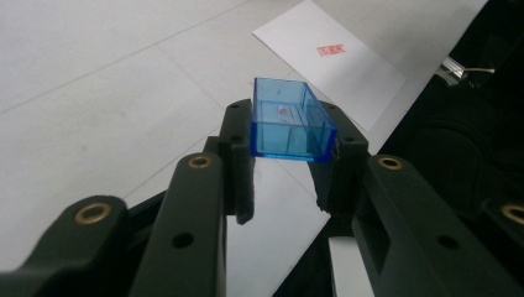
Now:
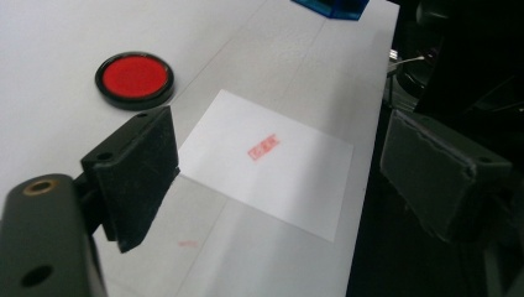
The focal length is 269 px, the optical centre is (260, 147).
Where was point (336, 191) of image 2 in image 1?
[381, 102]
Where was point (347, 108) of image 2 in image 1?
[411, 52]
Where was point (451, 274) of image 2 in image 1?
[459, 191]
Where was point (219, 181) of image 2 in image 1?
[289, 57]
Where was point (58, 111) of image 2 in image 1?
out of view
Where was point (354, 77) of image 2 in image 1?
[425, 32]
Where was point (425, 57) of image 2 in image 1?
[497, 72]
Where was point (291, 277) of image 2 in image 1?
hidden
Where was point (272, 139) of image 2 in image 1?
[340, 47]
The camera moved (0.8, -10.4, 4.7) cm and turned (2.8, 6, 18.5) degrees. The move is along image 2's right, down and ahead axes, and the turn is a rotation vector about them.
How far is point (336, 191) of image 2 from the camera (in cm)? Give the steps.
Same point in image 1: (381, 102)
Lens distortion: small
With the camera's turn undone = (381, 102) rotated by (-2.8, -6, -18.5) degrees = (331, 87)
Shift in y = 87 − 191 = -104 px
Pixels from centre = 87 − 147 = -60 px
Depth = (focal length × move down − pixels from centre × move ahead) ÷ shift = (269 × (-10.4) − (-60) × 4.7) ÷ (-104) = (-2797.6 − (-282)) ÷ (-104) = -2515.6 ÷ (-104) = 24.2 cm
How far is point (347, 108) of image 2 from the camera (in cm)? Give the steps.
Same point in image 1: (411, 52)
Lens distortion: small
With the camera's turn undone = (411, 52) rotated by (-2.8, -6, -18.5) degrees = (341, 34)
Shift in y = 34 − 108 = -74 px
Pixels from centre = 34 − 147 = -113 px
Depth = (focal length × move down − pixels from centre × move ahead) ÷ shift = (269 × (-10.4) − (-113) × 4.7) ÷ (-74) = (-2797.6 − (-531.1)) ÷ (-74) = -2266.5 ÷ (-74) = 30.6 cm
